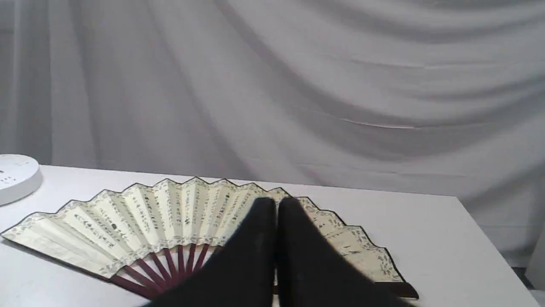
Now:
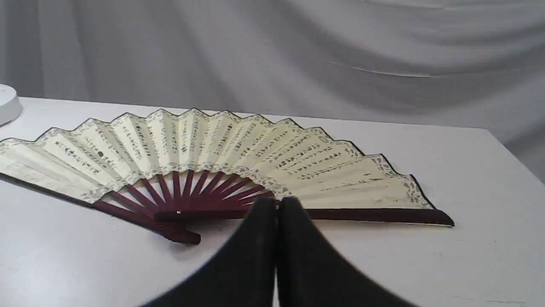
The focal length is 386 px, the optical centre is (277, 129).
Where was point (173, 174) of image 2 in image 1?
[178, 248]
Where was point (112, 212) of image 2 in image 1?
[126, 286]
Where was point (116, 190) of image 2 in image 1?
[129, 264]
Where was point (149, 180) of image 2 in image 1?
[157, 253]
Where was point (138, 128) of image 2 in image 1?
[146, 199]
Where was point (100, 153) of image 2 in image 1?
[114, 226]
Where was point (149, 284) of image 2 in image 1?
out of view
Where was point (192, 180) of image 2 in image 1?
[194, 254]
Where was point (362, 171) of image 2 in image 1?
[342, 243]
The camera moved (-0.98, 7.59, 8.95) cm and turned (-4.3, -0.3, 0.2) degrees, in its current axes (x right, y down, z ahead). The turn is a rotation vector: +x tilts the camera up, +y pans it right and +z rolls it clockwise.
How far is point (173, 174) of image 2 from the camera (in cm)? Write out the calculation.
In image 1: (178, 248)
Lens distortion: small
With the camera's turn undone = (178, 248) rotated by (4.3, 0.3, -0.2) degrees = (182, 217)
Shift in y = 217 − 174 = 43 px
Pixels from centre = 217 − 129 = 88 px
Depth = (focal length × move down − pixels from centre × move ahead) ÷ shift = (386 × 7.59 − 88 × 8.95) ÷ 43 = (2929.74 − 787.6) ÷ 43 = 2142.14 ÷ 43 = 49.8 cm
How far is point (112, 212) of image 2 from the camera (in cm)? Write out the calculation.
In image 1: (126, 286)
Lens distortion: small
With the camera's turn undone = (126, 286) rotated by (4.3, 0.3, -0.2) degrees = (133, 253)
Shift in y = 253 − 212 = 41 px
Pixels from centre = 253 − 129 = 124 px
Depth = (focal length × move down − pixels from centre × move ahead) ÷ shift = (386 × 7.59 − 124 × 8.95) ÷ 41 = (2929.74 − 1109.8) ÷ 41 = 1819.94 ÷ 41 = 44.4 cm
